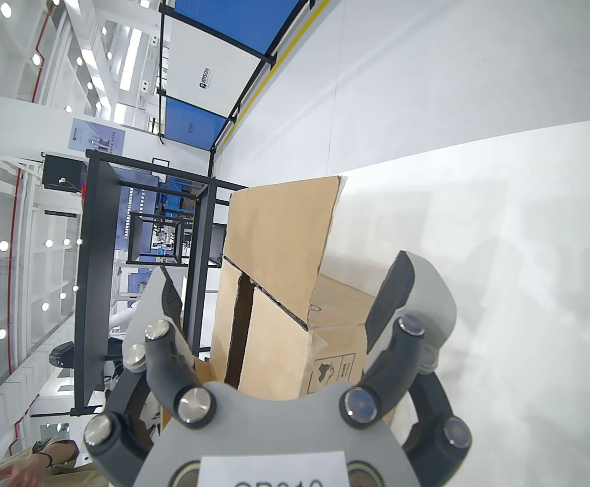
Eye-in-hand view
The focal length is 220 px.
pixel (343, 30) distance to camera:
139.8 centimeters
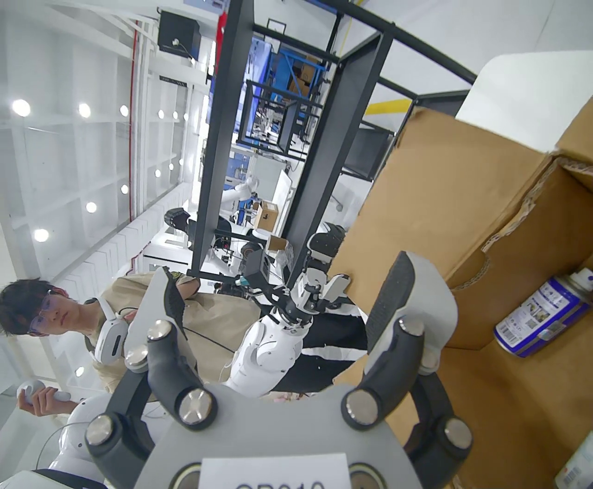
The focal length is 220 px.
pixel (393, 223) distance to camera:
27.7 centimeters
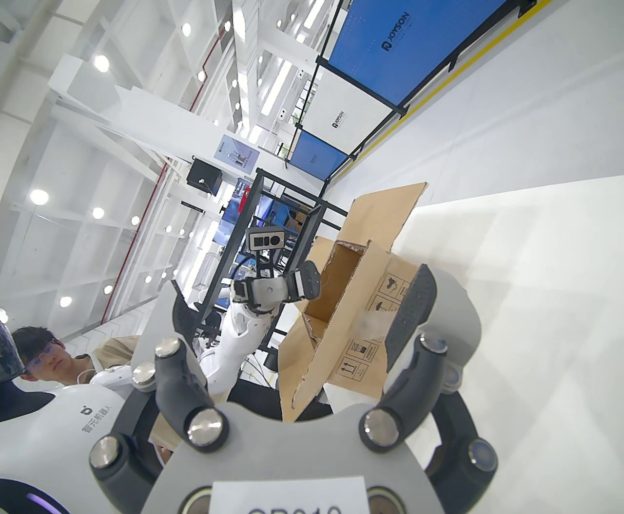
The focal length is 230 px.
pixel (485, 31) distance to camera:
156.5 centimeters
